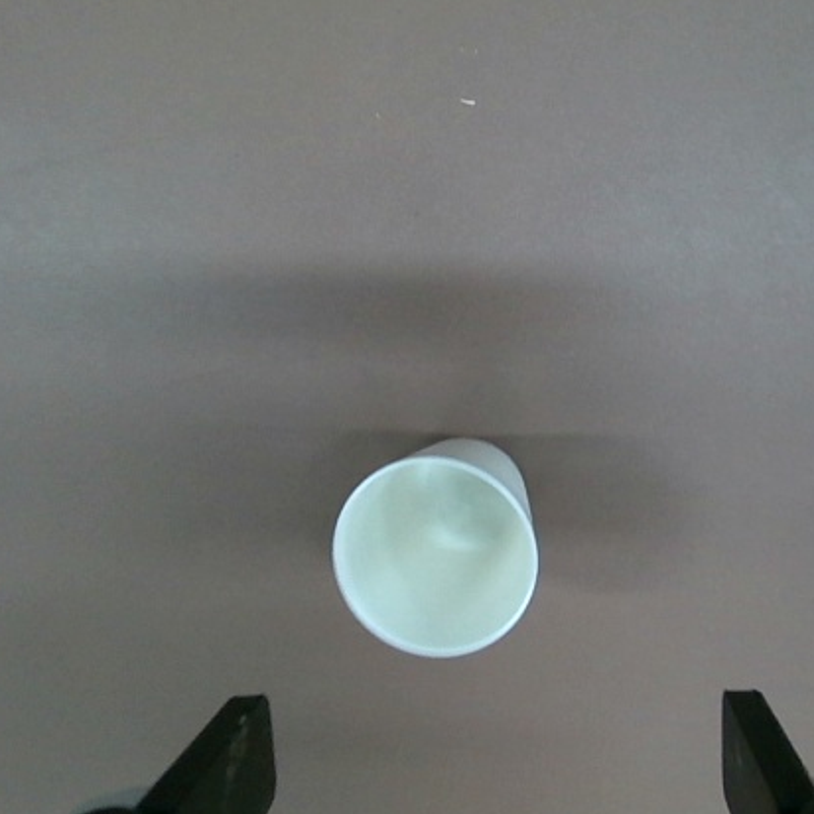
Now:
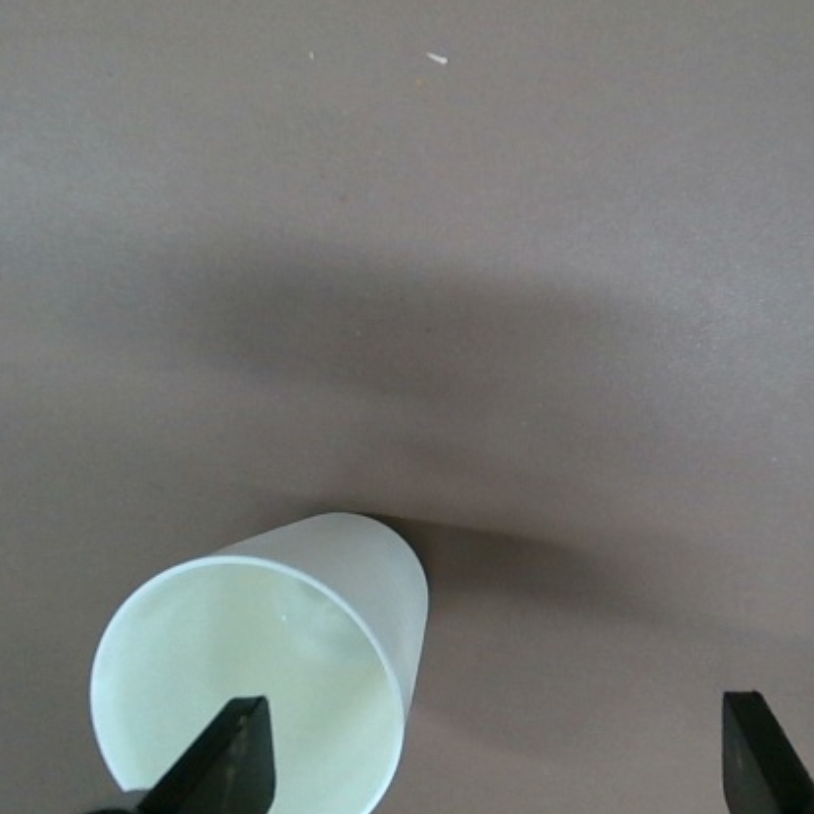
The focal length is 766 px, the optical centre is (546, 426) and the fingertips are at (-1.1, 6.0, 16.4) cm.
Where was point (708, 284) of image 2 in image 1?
[688, 229]
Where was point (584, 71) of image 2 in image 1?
[574, 92]
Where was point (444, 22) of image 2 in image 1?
[468, 74]
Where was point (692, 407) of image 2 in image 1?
[690, 321]
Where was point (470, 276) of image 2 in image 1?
[516, 254]
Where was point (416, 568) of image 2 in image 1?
[513, 468]
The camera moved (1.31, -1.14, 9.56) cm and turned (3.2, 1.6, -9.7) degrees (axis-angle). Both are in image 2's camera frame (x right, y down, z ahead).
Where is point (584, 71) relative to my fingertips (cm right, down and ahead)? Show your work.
Same point in image 1: (574, 92)
Lens distortion: small
Without the rotation = (574, 92) rotated by (-3.2, -1.6, 9.7) degrees = (603, 149)
Disparity in y = 149 - 71 = 78 px
Pixels from centre = 149 - 426 = -277 px
Depth = (focal length · move down - pixels from centre · move ahead) / disparity = (766 · (-1.14) - (-277) · 9.56) / 78 = (-873.24 - (-2648.12)) / 78 = 1774.88 / 78 = 22.8 cm
Right of the camera = (x - centre x) · depth / focal length = (584 - 546) · 22.8 / 766 = 1.1 cm
Down from the camera = (y - centre y) · depth / focal length = (71 - 426) · 22.8 / 766 = -10.6 cm
Offset = (right, down, depth) - fingertips = (1.1, -10.6, 22.8) - (-1.1, 6.0, 16.4) = (2.2, -16.6, 6.4) cm
Between the fingers? no
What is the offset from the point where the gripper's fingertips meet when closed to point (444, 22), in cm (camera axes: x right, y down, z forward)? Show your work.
Same point in image 1: (468, 74)
Lens distortion: small
Without the rotation = (468, 74) rotated by (-3.2, -1.6, 9.7) degrees = (504, 114)
Disparity in y = 114 - 22 = 92 px
Pixels from centre = 114 - 426 = -312 px
Depth = (focal length · move down - pixels from centre · move ahead) / disparity = (766 · (-1.14) - (-312) · 9.56) / 92 = (-873.24 - (-2982.72)) / 92 = 2109.48 / 92 = 22.9 cm
Right of the camera = (x - centre x) · depth / focal length = (444 - 546) · 22.9 / 766 = -3.0 cm
Down from the camera = (y - centre y) · depth / focal length = (22 - 426) · 22.9 / 766 = -12.1 cm
Offset = (right, down, depth) - fingertips = (-3.0, -12.1, 22.9) - (-1.1, 6.0, 16.4) = (-1.9, -18.1, 6.5) cm
Between the fingers? no
